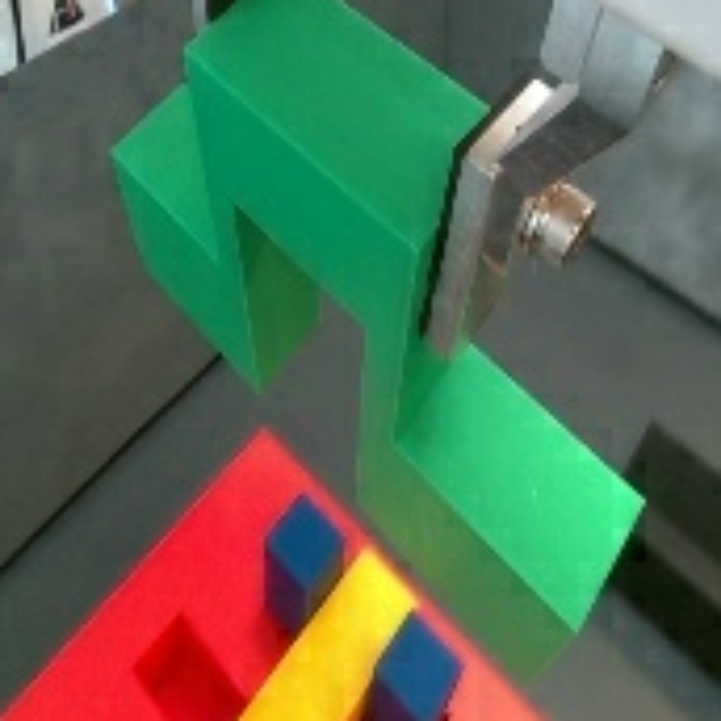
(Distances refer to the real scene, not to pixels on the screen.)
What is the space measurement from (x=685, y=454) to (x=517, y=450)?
351 millimetres

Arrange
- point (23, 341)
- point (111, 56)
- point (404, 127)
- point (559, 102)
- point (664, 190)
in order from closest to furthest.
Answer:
1. point (559, 102)
2. point (404, 127)
3. point (23, 341)
4. point (111, 56)
5. point (664, 190)

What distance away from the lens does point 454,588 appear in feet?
0.623

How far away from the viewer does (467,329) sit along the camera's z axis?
137 millimetres

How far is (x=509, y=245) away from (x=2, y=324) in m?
0.391

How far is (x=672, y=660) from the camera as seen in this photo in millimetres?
433

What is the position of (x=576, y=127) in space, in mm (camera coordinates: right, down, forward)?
(32, -26, 101)

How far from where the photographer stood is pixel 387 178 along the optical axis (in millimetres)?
128

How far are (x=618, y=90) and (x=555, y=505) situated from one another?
0.090 m

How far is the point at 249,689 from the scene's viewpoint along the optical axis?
0.340 m

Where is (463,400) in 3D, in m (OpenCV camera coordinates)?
(0.026, 0.008, 0.176)

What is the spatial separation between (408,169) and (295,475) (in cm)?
29.4

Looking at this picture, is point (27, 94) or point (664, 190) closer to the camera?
point (27, 94)

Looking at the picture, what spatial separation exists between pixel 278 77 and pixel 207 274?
0.243 feet

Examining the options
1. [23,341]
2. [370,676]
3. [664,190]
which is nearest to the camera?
[370,676]

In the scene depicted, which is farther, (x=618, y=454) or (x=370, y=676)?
(x=618, y=454)

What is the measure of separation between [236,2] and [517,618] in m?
0.132

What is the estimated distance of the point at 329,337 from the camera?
54.0 centimetres

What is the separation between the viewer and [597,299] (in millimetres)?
593

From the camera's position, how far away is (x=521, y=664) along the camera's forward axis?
0.184m

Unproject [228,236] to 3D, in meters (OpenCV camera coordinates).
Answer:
(-0.036, -0.025, 0.174)

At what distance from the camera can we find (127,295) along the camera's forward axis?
1.519ft

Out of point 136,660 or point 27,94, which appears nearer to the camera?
point 136,660
